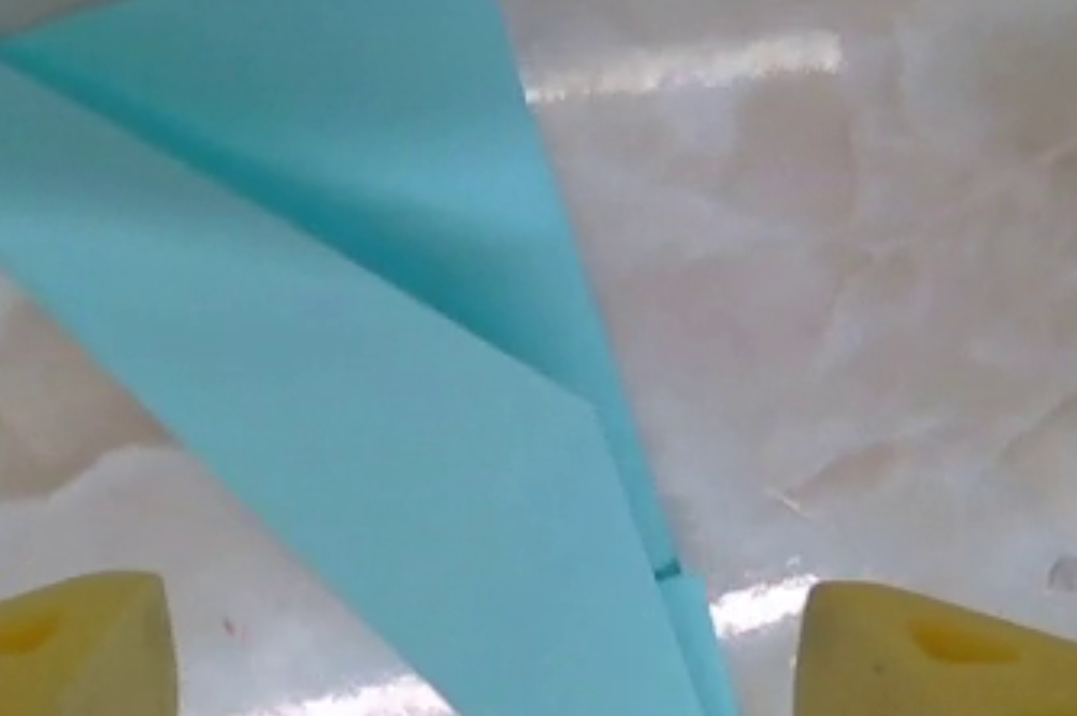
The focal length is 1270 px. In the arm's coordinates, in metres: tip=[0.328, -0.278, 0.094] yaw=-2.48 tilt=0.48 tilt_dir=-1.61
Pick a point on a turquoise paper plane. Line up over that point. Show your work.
Turquoise paper plane: pixel (266, 179)
Where the gripper would land: (297, 380)
Offset right in the image ≈ -0.003 m
Offset up in the image ≈ 0.027 m
Image right, in the arm's axes = (cos(yaw), sin(yaw)) = (cos(-2.48), sin(-2.48)) = (-0.789, -0.614)
Image up, in the arm's axes = (-sin(yaw), cos(yaw)) = (0.614, -0.789)
Move = offset right × image right + offset up × image up = -0.003 × (-0.789, -0.614) + 0.027 × (0.614, -0.789) = (0.019, -0.019) m
New position = tip + move = (0.328, -0.278) + (0.019, -0.019) = (0.347, -0.297) m
Distance to move = √(0.019² + (-0.019)²) = 0.027 m
Lined up already (within 0.02 m)? 0.027 ≥ 0.02, so no
